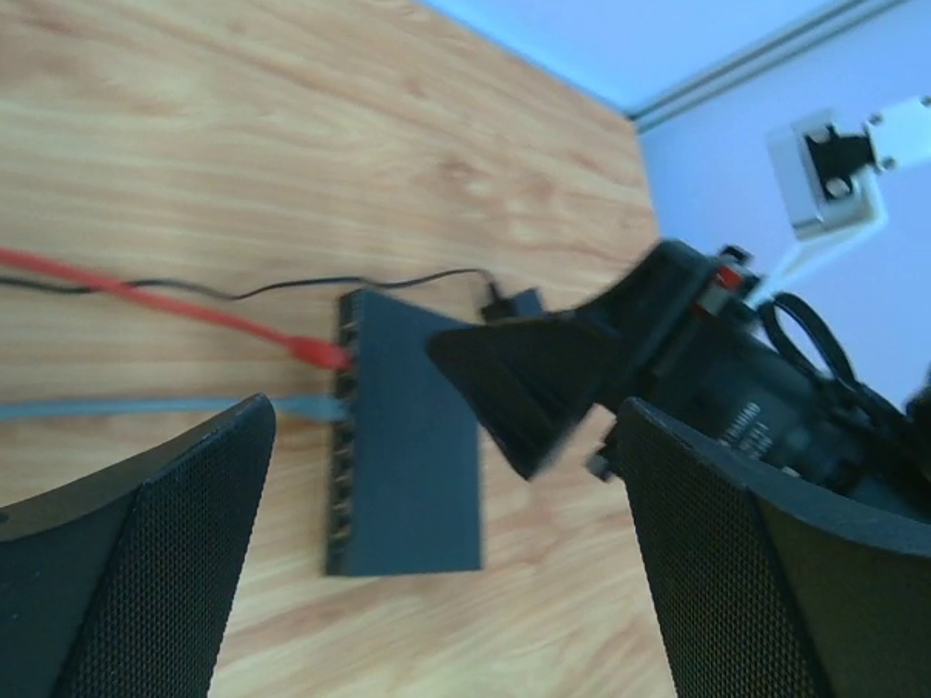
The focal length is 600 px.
Does the red plug at (327, 354) lie left or right of the jaws?
left

Robot, how far forward along the gripper's pointing direction is the red plug at (327, 354) from your fingertips? Round it.
about 0.12 meters

